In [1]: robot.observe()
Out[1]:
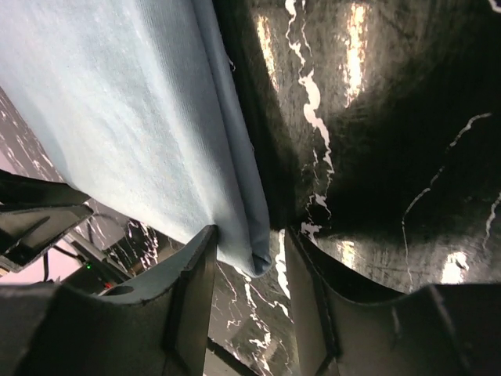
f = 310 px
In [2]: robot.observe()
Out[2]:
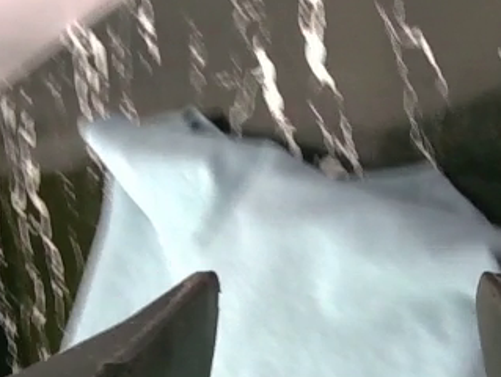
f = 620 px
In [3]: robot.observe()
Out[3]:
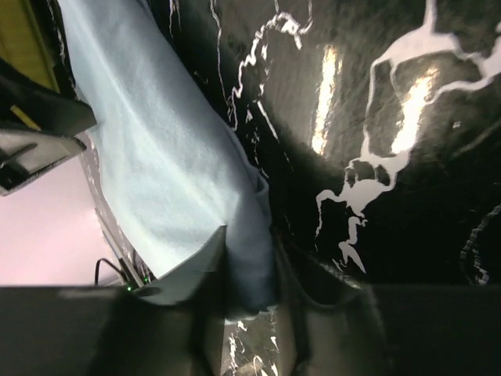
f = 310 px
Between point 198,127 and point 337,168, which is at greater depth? point 198,127
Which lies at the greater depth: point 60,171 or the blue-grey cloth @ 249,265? point 60,171
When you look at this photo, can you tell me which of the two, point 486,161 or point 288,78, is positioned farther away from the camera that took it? point 288,78
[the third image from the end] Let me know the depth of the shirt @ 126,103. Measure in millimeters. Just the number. 161
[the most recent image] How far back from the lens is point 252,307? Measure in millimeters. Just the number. 124
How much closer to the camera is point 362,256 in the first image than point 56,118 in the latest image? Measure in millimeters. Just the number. 176
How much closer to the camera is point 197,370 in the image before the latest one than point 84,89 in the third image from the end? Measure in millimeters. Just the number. 55
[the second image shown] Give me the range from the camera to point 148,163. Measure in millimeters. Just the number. 297
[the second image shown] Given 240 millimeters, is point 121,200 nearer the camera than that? nope
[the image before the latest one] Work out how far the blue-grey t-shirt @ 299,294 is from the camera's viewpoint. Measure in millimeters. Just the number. 226
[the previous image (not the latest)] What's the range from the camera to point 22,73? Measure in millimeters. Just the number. 519
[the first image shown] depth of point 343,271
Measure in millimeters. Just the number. 88
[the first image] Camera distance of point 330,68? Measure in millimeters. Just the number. 95
